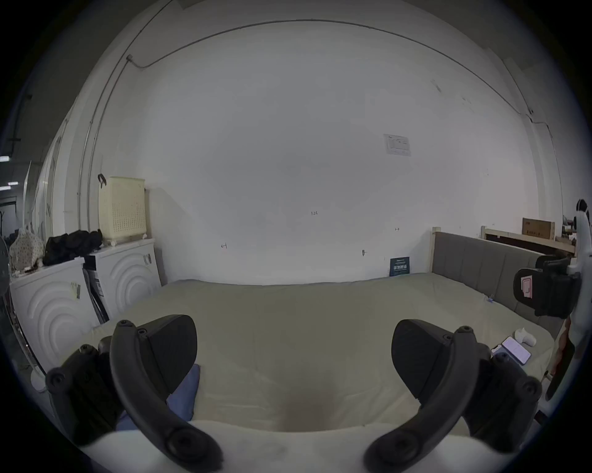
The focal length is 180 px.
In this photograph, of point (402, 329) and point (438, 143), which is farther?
point (438, 143)

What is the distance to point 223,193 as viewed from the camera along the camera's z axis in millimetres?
1124

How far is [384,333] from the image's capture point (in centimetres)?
54.6

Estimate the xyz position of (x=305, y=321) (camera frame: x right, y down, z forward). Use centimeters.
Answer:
(3.8, 35.9, 69.4)

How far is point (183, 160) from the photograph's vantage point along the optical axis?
1096mm

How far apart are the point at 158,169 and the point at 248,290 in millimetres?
1255

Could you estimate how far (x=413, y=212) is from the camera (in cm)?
111.2

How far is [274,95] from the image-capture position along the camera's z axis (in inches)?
39.81

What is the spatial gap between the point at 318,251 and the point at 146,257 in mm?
1260

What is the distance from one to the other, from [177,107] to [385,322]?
83.07 inches

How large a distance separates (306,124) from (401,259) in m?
1.200

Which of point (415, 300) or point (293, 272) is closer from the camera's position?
point (415, 300)

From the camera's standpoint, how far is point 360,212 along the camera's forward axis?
112.4 cm

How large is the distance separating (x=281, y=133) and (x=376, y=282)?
1182 millimetres

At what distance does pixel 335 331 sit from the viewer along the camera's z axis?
604mm

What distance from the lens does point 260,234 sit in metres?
1.151

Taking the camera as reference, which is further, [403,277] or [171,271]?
[171,271]

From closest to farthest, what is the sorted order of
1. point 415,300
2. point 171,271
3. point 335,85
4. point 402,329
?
point 402,329
point 415,300
point 335,85
point 171,271

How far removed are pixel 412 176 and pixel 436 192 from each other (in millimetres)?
267

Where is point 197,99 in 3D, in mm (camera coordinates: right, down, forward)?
(-832, -1159, 1012)

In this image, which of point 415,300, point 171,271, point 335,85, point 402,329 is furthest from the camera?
point 171,271

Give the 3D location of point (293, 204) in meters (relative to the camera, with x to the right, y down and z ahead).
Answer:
(-0.020, -0.216, 1.123)

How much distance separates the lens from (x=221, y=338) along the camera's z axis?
0.555 m
